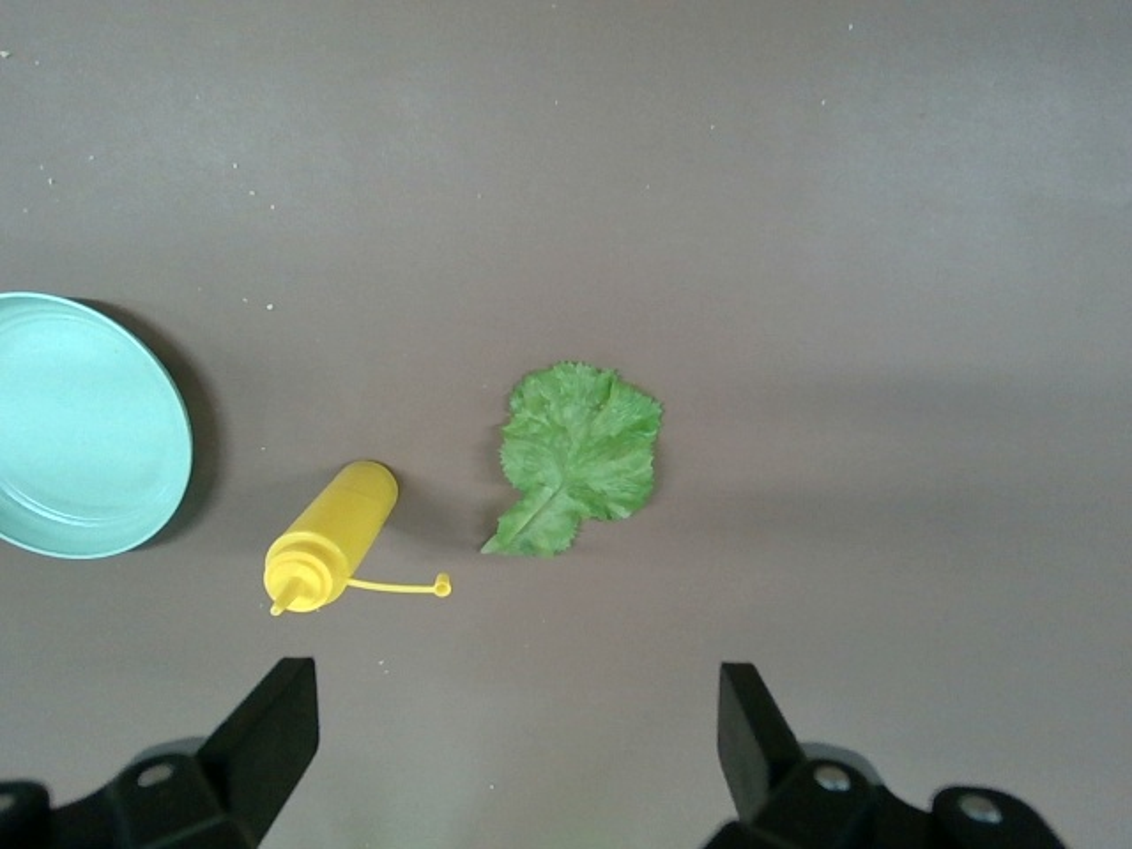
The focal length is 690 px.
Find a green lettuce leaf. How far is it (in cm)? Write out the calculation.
Location: (577, 451)
Opposite edges: (562, 550), (593, 367)
Span in pixels = √((593 − 562)² + (550 − 367)²) = 186 px
Actual span ≈ 14.2 cm
Distance = focal length × actual span ÷ span in pixels = 690 × 14.2 ÷ 186 = 52.7 cm
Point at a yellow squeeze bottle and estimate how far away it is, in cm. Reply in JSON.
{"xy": [333, 529], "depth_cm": 40.2}
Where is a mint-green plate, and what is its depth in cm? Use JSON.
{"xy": [78, 427], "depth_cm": 50.9}
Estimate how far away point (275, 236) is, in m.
0.473
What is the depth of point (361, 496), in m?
0.456
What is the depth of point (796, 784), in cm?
10.3
